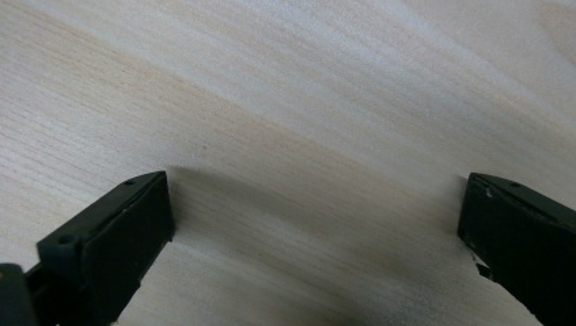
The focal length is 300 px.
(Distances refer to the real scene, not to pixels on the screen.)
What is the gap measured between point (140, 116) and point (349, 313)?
3.83 inches

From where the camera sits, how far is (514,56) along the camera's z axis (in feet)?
0.300

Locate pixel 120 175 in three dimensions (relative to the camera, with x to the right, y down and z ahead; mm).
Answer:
(-55, 4, 96)

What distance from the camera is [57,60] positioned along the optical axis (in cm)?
9.1

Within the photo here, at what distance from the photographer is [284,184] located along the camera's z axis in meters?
0.096

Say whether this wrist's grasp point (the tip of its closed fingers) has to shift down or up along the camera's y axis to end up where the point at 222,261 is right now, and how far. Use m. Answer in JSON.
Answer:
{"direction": "down", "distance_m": 0.025}

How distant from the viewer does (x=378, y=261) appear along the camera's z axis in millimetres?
101

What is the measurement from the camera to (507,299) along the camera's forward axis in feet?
0.311

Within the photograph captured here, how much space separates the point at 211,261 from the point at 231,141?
0.042 m

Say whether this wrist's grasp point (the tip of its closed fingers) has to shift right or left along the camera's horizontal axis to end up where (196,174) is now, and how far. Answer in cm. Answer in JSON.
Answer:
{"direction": "left", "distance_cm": 3.9}

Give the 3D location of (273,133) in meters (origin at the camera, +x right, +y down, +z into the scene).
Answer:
(-0.004, -0.010, 0.094)

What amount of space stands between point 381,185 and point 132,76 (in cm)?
8.6

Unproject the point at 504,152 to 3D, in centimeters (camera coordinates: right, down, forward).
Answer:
(7.1, -0.4, 9.5)

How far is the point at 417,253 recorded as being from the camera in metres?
0.100

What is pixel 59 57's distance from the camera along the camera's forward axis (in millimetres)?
91

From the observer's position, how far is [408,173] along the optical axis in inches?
3.77

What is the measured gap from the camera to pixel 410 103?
9.3 centimetres

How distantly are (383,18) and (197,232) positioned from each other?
91 mm

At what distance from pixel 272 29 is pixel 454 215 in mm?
85

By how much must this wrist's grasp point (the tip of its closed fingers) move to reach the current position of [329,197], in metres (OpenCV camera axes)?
(0.005, 0.003, -0.016)

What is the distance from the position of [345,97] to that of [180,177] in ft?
0.195

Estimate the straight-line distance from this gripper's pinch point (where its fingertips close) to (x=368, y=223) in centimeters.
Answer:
2.6
